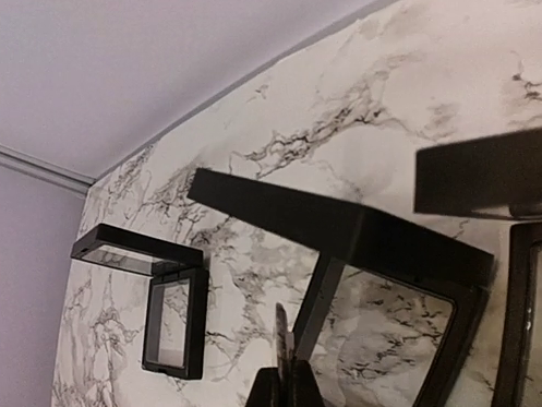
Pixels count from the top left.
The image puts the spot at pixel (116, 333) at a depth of 0.328 metres.
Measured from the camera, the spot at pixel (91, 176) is 0.623 metres away.
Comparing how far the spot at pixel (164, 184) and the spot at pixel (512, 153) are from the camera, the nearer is the spot at pixel (512, 153).
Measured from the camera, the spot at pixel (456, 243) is 0.079 metres away.
